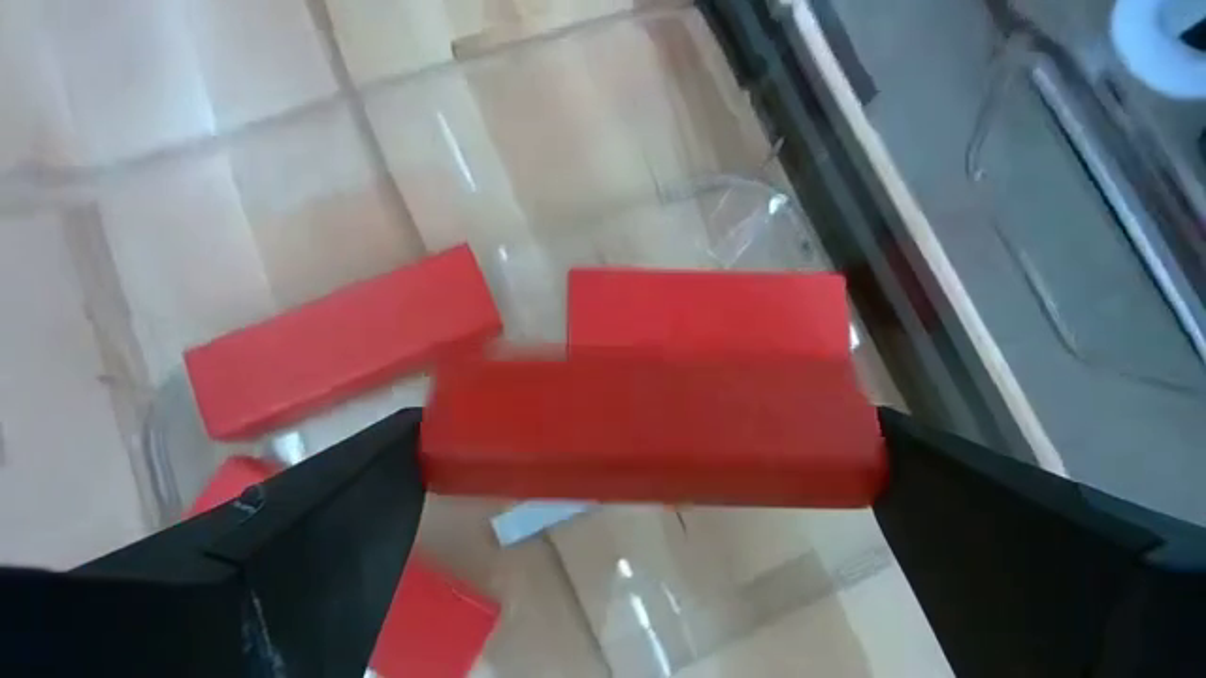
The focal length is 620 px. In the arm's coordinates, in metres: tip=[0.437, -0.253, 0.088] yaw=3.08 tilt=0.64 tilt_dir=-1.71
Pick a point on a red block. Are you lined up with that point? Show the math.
Red block: pixel (651, 434)
Going straight down, the gripper lands at: (659, 437)
Gap right in the image ~ -0.003 m
Gap up in the image ~ -0.001 m
Image right, in the arm's axes = (cos(yaw), sin(yaw)) = (cos(3.08), sin(3.08)) = (-0.998, 0.062)
Image up, in the arm's axes = (-sin(yaw), cos(yaw)) = (-0.062, -0.998)
Move = gap right * image right + gap up * image up = -0.003 * (-0.998, 0.062) + (-0.001) * (-0.062, -0.998) = (0.003, 0.001) m
Goal = tip + move = (0.437, -0.253) + (0.003, 0.001) = (0.440, -0.252) m
Distance to move = sqrt(0.003**2 + 0.001**2) = 0.003 m
Lined up (within 0.02 m)? 0.003 < 0.02, so yes
